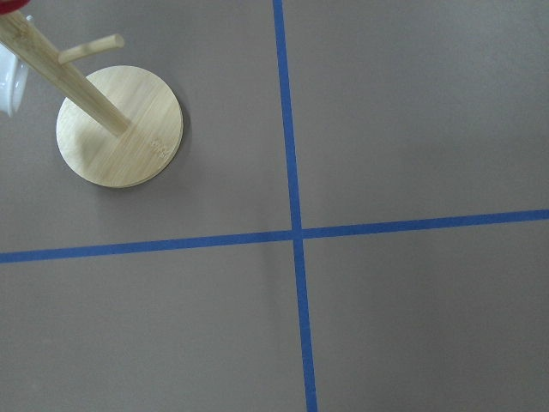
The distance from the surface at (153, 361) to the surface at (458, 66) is 43.3 cm.
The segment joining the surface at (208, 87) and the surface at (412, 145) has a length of 22.1 cm.
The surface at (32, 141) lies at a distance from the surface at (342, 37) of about 34.6 cm.
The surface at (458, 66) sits 42.2 cm from the camera.
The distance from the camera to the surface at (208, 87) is 42.3 cm.
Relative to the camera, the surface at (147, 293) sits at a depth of 39.4 cm.
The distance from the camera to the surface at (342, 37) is 42.8 cm.
